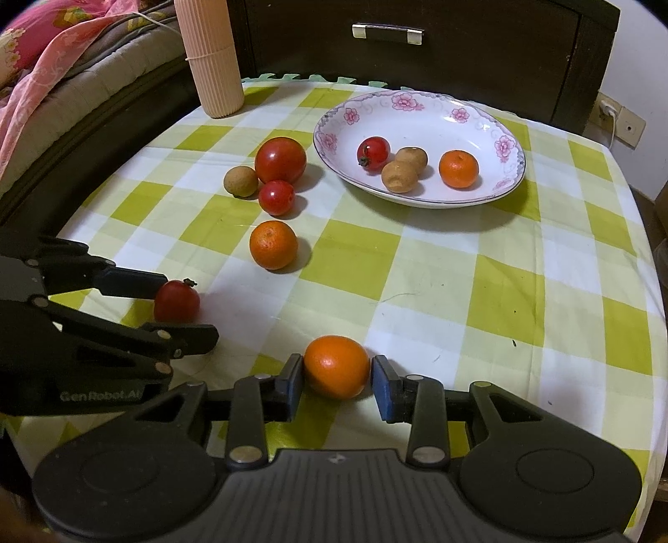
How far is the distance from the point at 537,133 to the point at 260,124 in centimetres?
33.1

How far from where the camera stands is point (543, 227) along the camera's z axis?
213 millimetres

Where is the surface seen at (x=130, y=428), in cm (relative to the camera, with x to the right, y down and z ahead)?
(-4.9, 3.3, 5.7)

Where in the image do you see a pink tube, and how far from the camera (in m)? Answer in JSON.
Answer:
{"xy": [211, 54], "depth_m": 0.259}

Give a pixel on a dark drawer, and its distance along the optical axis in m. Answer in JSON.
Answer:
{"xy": [439, 46], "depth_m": 0.283}

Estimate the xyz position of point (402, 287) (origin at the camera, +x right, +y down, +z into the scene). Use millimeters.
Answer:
(43, -2, 198)

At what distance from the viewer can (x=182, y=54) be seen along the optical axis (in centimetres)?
33.2

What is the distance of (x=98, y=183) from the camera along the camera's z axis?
297 millimetres

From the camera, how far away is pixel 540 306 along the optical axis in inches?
7.05

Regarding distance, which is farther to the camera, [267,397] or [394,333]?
[394,333]

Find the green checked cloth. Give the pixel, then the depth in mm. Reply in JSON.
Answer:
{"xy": [522, 293], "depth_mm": 186}

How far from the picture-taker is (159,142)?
324 millimetres

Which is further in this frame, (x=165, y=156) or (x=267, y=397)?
(x=165, y=156)

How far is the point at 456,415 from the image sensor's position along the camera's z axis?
0.089 m

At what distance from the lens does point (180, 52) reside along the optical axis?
1.073ft

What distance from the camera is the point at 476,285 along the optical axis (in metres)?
0.193

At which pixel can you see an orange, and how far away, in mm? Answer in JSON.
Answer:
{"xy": [336, 366], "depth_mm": 130}

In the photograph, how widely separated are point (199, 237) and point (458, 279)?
196 millimetres

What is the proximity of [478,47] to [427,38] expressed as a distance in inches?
2.54

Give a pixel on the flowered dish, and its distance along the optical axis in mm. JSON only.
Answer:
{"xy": [480, 113], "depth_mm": 253}

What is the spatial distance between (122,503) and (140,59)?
1.558 feet
